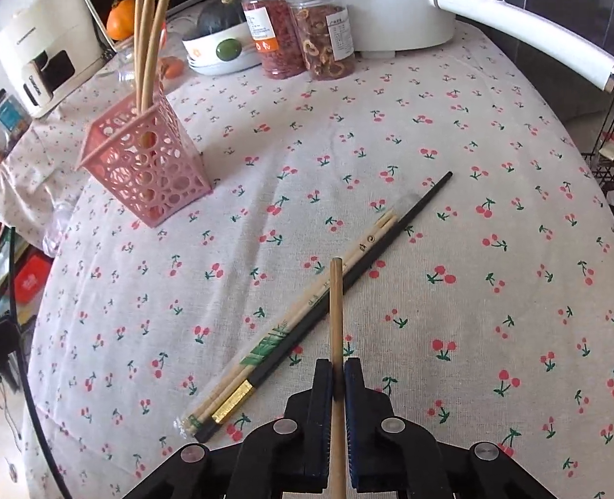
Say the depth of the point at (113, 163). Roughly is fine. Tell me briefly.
About 180 mm from the camera.

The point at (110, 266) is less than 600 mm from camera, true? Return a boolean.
True

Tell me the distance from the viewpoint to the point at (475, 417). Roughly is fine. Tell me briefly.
118 mm from the camera.

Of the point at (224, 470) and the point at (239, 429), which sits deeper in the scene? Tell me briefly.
The point at (239, 429), by depth.

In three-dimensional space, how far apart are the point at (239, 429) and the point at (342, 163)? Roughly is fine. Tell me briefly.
Somewhere around 199 mm.

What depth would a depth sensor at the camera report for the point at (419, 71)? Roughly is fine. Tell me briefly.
Looks like 281 mm.

